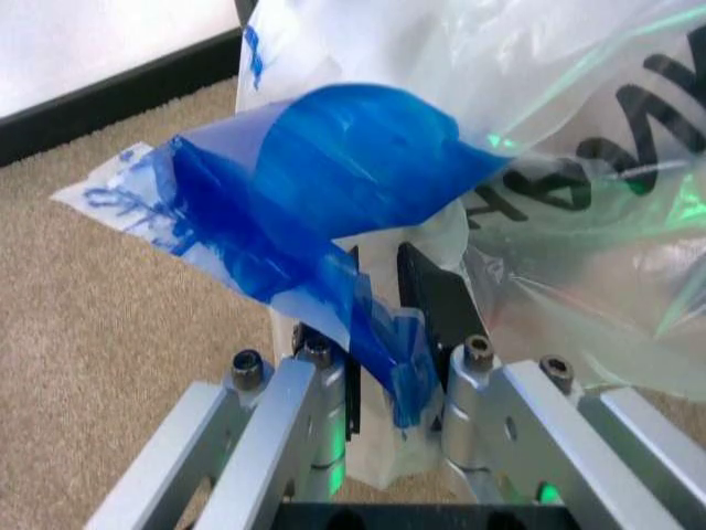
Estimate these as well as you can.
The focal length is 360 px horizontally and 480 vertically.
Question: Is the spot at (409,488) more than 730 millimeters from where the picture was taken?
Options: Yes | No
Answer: No

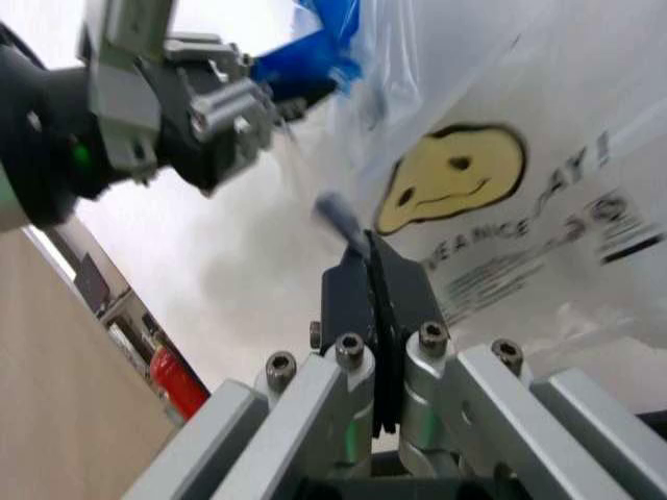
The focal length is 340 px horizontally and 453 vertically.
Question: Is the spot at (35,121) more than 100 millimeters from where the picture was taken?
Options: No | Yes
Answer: Yes

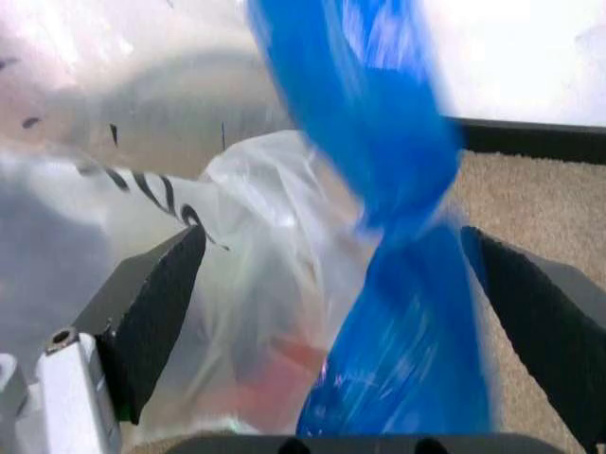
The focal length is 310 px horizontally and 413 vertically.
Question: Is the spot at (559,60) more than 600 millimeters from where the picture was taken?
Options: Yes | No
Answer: No

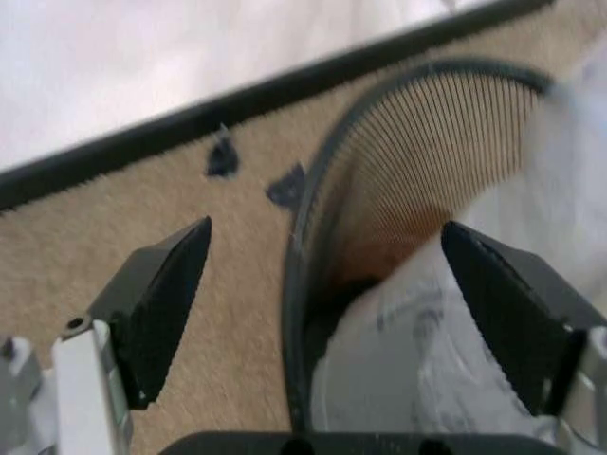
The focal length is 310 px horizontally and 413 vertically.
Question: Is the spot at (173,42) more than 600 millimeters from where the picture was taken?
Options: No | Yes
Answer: No

